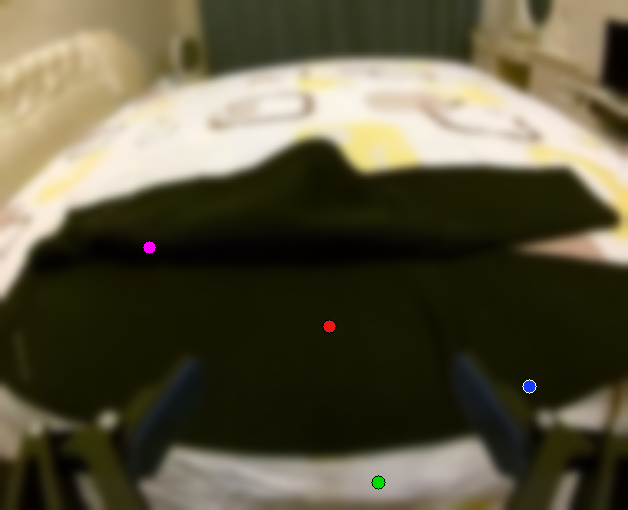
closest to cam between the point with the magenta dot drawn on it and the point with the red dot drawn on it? The point with the red dot drawn on it.
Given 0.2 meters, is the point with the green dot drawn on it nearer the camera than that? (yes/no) Yes.
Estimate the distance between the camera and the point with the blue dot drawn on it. Approximately 0.15 meters.
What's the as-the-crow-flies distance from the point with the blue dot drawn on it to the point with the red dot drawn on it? Approximately 0.15 meters.
